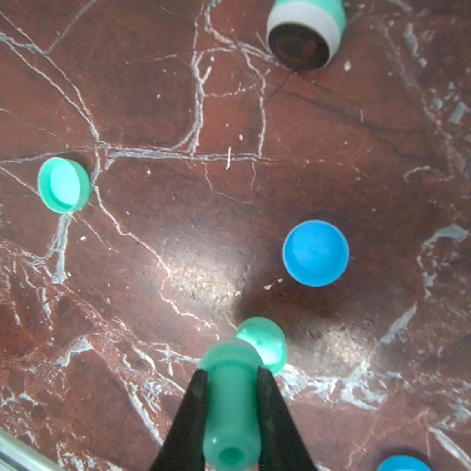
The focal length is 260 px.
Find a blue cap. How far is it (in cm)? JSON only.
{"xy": [316, 252], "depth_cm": 11.7}
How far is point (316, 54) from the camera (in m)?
0.094
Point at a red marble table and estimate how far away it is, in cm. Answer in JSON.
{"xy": [430, 183], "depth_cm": 10.5}
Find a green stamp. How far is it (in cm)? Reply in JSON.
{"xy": [230, 411], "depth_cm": 7.6}
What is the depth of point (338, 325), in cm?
12.2
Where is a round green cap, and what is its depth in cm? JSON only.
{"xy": [269, 345], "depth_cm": 12.6}
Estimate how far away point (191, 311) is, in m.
0.139
